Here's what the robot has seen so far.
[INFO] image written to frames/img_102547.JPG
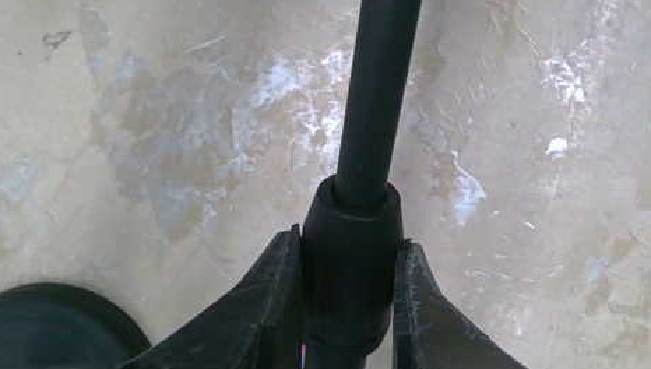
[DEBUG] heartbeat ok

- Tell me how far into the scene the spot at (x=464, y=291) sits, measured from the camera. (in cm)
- 28.0 centimetres
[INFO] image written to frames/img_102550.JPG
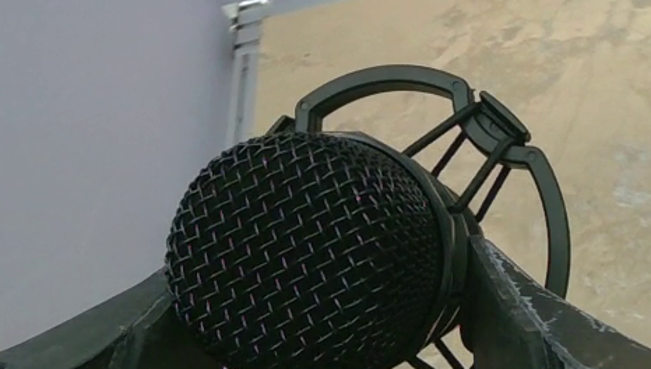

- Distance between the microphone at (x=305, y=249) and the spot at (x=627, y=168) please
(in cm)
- 45.1 centimetres
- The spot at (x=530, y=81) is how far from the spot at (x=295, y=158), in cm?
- 48.5 centimetres
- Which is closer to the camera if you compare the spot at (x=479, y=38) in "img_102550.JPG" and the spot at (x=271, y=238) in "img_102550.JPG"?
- the spot at (x=271, y=238) in "img_102550.JPG"
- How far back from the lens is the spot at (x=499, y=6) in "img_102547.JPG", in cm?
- 26.7 centimetres
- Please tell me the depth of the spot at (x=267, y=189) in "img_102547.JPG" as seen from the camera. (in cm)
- 28.6 centimetres
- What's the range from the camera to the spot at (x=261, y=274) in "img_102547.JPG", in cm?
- 11.2 centimetres
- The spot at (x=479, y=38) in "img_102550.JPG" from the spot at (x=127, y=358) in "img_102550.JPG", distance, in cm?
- 55.5 centimetres
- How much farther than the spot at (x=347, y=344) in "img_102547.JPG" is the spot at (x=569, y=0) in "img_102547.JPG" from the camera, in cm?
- 13.0 centimetres
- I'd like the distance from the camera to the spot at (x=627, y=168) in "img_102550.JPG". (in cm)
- 47.4 centimetres
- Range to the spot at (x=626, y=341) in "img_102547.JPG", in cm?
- 27.4 centimetres
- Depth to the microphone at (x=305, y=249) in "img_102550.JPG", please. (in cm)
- 10.1 centimetres
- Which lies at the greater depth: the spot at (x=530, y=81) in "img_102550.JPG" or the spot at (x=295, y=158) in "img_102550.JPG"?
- the spot at (x=530, y=81) in "img_102550.JPG"
